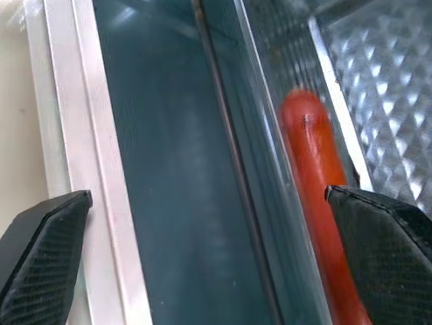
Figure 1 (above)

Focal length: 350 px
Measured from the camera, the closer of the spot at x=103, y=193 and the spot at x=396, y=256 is the spot at x=396, y=256.
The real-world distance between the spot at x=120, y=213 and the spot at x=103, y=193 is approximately 0.8 centimetres.
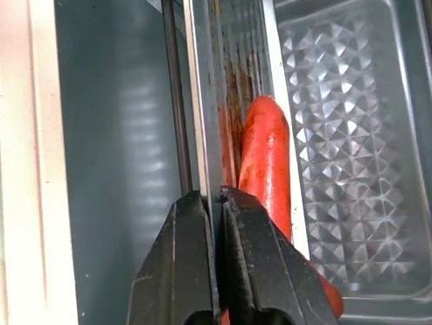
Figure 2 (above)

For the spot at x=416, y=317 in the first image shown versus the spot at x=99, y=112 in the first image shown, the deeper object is the spot at x=99, y=112 in the first image shown.
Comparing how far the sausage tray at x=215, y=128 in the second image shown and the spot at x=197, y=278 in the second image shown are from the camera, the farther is the sausage tray at x=215, y=128 in the second image shown.
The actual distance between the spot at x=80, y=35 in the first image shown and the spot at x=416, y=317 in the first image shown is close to 12.2 centimetres.
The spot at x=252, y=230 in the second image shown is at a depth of 7.1 centimetres.
